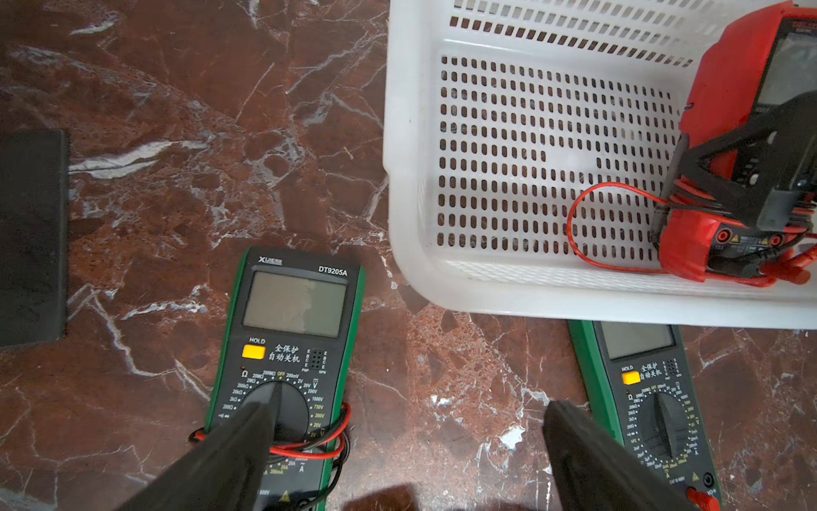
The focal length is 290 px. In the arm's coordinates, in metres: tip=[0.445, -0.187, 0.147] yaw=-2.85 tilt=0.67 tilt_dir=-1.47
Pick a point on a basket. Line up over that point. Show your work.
Basket: pixel (411, 176)
Going straight down, the gripper lands at: (380, 356)
Gap right in the image ≈ 0.006 m
Gap up in the image ≈ 0.091 m
Image right, in the arm's axes = (cos(yaw), sin(yaw)) = (cos(-2.85), sin(-2.85)) = (-0.958, -0.287)
Image up, in the arm's axes = (-sin(yaw), cos(yaw)) = (0.287, -0.958)
Move = gap right × image right + gap up × image up = 0.006 × (-0.958, -0.287) + 0.091 × (0.287, -0.958) = (0.020, -0.089) m
New position = tip + move = (0.445, -0.187) + (0.020, -0.089) = (0.465, -0.276) m
Distance to move = √(0.020² + (-0.089)²) = 0.091 m
Lined up to begin with (within 0.02 m)? 0.091 ≥ 0.02, so no
